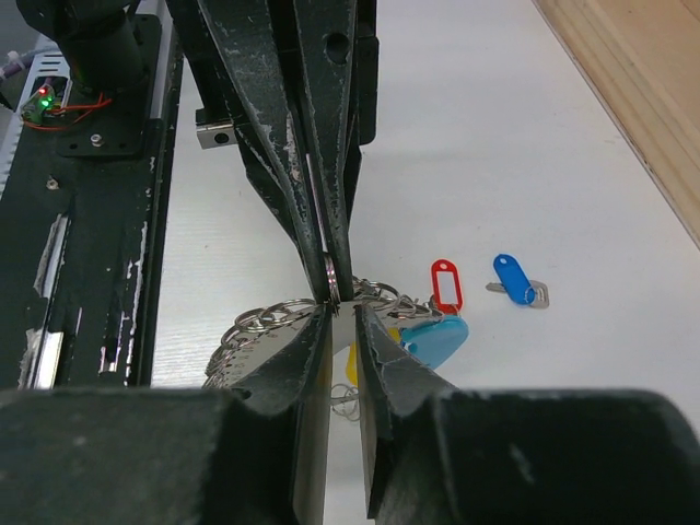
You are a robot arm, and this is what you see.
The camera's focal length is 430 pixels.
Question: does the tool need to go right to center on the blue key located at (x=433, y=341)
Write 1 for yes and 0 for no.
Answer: 1

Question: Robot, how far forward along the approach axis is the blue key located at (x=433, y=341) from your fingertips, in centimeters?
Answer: It's 1.1 centimeters.

